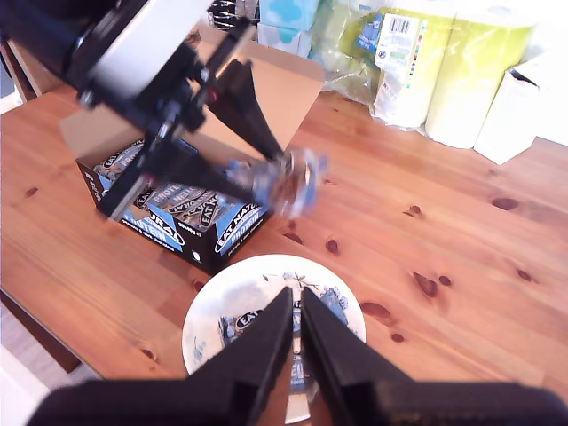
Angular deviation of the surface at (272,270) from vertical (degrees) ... 39 degrees
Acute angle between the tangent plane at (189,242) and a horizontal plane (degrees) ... 89 degrees
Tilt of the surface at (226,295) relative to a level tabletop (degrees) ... 44 degrees
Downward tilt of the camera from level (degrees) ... 45 degrees
